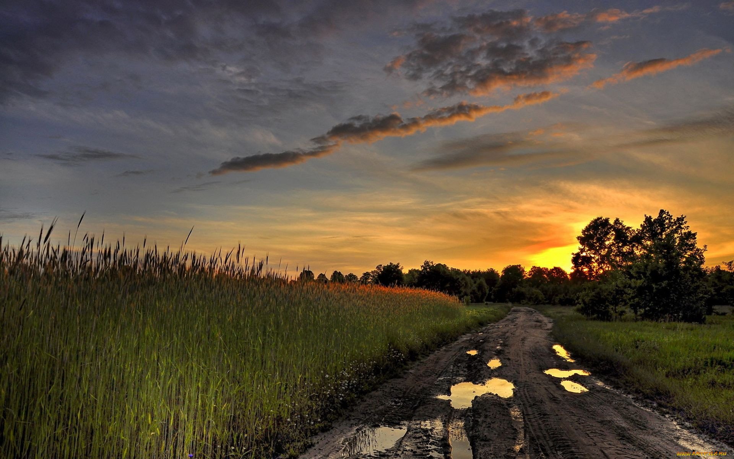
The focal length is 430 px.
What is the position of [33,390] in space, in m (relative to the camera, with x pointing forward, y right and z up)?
(4.64, -3.63, -1.75)

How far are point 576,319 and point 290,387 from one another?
3214 cm

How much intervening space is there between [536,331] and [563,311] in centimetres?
3099

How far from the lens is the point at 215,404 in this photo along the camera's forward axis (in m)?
6.43

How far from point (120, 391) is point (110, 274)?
3445 mm

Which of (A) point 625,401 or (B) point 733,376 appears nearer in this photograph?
(A) point 625,401

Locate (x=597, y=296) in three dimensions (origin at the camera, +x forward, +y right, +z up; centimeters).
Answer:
(3547, 1920, -555)

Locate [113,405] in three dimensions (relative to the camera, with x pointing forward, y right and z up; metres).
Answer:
(5.05, -3.01, -2.08)

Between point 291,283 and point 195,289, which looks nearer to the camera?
point 195,289

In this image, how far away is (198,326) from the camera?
7.03 meters

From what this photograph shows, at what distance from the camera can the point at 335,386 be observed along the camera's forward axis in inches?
369

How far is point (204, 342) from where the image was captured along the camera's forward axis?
669cm

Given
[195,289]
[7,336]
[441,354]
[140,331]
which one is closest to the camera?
[7,336]

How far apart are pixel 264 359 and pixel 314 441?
1.73 metres

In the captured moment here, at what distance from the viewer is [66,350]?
494 centimetres

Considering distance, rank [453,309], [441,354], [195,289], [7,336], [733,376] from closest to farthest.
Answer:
[7,336] < [195,289] < [733,376] < [441,354] < [453,309]

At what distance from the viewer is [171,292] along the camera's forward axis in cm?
801

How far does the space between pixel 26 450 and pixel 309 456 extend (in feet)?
11.2

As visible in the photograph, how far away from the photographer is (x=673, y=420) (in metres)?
8.34

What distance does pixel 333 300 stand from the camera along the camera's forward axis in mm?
13227

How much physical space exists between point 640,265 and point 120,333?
117 feet

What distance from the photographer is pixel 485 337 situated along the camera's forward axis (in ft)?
70.3
